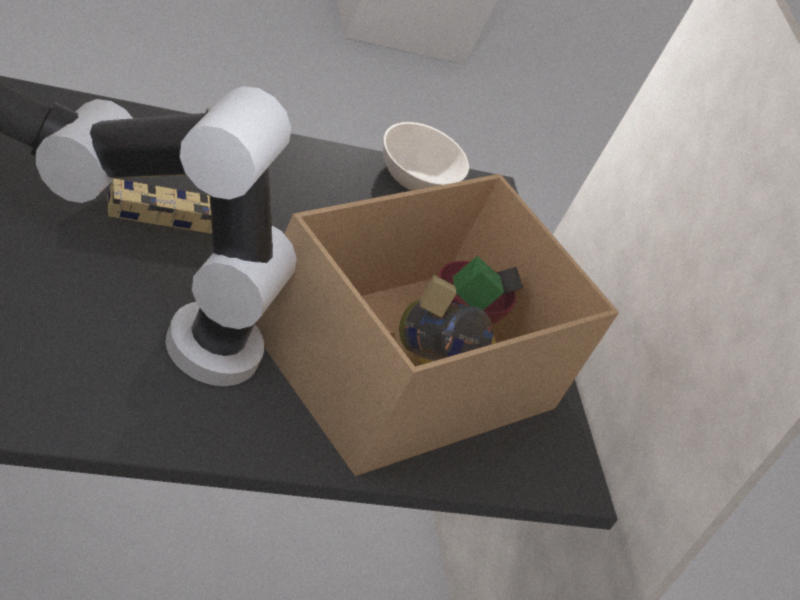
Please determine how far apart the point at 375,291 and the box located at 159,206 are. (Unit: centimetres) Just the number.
36

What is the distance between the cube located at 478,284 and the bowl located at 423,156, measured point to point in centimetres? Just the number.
55

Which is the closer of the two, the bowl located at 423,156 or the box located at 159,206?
box

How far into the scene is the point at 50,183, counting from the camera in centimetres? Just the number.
215

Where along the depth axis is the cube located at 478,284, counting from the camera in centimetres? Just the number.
221

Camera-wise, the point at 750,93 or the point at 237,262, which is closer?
point at 237,262

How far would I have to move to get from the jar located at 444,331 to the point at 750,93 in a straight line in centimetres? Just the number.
63

